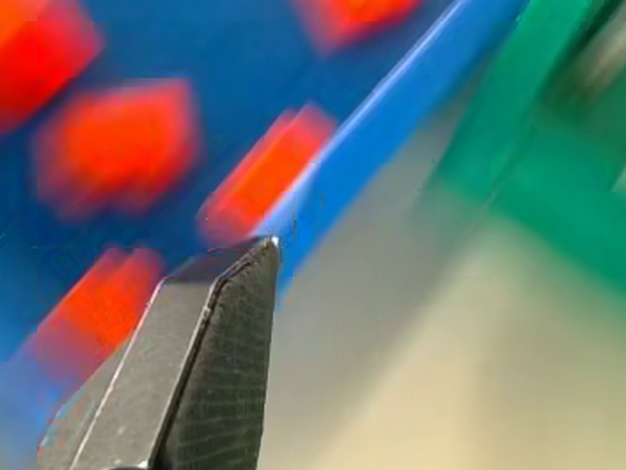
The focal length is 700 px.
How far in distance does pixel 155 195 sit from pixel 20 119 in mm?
46

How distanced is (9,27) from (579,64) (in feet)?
0.532

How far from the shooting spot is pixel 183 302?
0.076m

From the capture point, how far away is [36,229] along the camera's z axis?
19.6 cm

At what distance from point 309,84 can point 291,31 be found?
1.9 centimetres

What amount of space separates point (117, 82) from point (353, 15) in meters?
0.073

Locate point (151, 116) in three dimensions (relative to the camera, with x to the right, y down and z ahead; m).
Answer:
(-0.043, -0.032, 0.193)

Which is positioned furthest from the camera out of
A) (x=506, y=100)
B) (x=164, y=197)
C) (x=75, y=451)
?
(x=164, y=197)

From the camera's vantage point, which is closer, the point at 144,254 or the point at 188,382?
the point at 188,382

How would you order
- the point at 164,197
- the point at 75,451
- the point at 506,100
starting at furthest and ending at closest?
1. the point at 164,197
2. the point at 506,100
3. the point at 75,451

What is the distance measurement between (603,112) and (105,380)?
185 millimetres

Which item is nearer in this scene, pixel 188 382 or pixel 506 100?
pixel 188 382

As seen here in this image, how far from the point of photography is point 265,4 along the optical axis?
8.53 inches

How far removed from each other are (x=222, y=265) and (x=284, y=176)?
0.100 metres

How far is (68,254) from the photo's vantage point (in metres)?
0.193

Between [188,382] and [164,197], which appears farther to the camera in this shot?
[164,197]

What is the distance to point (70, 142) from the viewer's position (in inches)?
7.56

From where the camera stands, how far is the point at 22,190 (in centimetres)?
19.9

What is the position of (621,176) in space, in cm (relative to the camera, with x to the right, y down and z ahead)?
(9.3, -1.8, 20.3)

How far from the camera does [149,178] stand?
0.195 metres

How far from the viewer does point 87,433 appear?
63 mm

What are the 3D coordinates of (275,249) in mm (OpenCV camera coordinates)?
(-5, 2, 101)

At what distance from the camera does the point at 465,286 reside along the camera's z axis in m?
0.197
